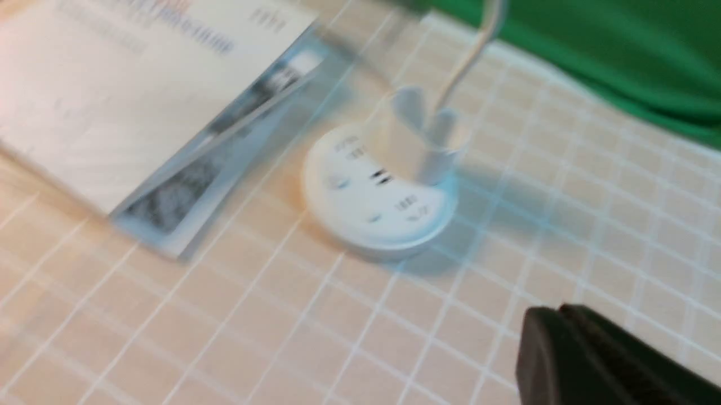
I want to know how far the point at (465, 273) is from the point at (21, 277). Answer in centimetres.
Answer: 35.1 centimetres
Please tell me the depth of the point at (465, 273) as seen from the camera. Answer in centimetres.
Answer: 44.4 centimetres
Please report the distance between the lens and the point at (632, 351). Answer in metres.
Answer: 0.096 metres
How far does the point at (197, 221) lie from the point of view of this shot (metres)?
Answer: 0.427 metres
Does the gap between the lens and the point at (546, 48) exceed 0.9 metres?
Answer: No
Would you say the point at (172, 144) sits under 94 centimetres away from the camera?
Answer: Yes
